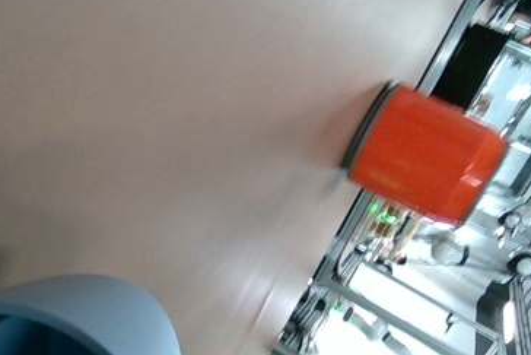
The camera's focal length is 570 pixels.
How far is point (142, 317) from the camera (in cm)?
16.6
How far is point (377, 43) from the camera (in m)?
0.67
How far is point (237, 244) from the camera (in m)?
0.57
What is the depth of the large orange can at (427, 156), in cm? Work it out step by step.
True span ~ 18.9 cm
Endpoints: (368, 126), (484, 185)
Span in the image = sqrt((484 - 368)**2 + (185 - 126)**2) = 130 px
Distance from the camera = focal length * true span / span in the image = 570 * 18.9 / 130 = 82.9 cm
